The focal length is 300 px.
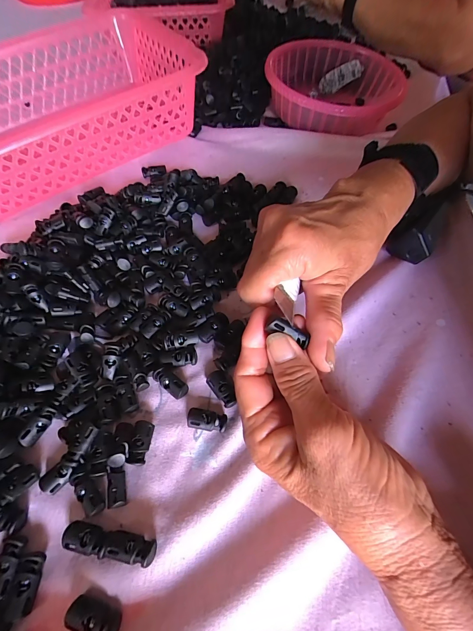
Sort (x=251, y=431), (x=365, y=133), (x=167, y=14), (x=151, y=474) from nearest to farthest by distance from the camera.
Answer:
(x=251, y=431) < (x=151, y=474) < (x=365, y=133) < (x=167, y=14)

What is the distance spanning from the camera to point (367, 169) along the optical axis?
24.4cm

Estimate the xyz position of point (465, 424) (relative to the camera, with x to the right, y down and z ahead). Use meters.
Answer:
(0.161, 0.077, 0.212)

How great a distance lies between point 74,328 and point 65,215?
4.82 inches

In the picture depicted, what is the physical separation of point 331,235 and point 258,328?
0.074 meters

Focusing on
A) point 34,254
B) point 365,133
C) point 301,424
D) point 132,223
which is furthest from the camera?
point 365,133

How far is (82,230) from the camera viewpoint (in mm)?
280

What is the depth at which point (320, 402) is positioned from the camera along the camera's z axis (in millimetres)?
155

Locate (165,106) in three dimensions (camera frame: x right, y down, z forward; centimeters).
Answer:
(-7.4, -21.8, 31.5)

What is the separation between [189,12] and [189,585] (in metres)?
0.609

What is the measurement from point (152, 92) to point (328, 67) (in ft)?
0.891

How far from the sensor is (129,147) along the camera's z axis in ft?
1.079

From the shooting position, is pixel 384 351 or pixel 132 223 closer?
pixel 384 351

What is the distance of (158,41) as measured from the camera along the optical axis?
35.2cm

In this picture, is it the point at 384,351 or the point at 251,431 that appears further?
the point at 384,351

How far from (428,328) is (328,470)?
0.556 ft

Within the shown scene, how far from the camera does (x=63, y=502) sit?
192 millimetres

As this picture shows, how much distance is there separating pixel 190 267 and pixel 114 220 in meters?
0.092

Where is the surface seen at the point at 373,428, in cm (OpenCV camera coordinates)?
(9.5, 7.8, 20.9)

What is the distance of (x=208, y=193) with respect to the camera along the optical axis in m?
0.324

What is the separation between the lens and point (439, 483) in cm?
19.3

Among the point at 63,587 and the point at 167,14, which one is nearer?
the point at 63,587

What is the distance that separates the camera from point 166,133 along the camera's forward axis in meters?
0.340
